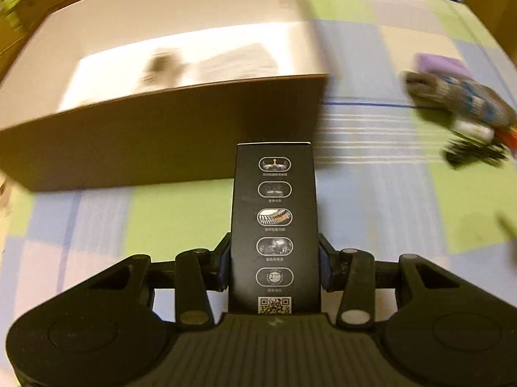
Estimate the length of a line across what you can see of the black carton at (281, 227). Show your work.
True size: about 4.1 cm
Endpoints: (232, 229), (317, 227)
Size in the image = sqrt((317 - 232)^2 + (229 - 227)^2) = 85 px
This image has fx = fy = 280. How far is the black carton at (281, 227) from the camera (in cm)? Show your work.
Depth = focal length * true size / size in the image = 280 * 4.1 / 85 = 13.5 cm
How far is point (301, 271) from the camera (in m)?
0.120
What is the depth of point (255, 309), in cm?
11.2
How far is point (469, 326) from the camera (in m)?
0.047
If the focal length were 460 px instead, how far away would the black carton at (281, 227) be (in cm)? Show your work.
Depth = focal length * true size / size in the image = 460 * 4.1 / 85 = 22.2 cm
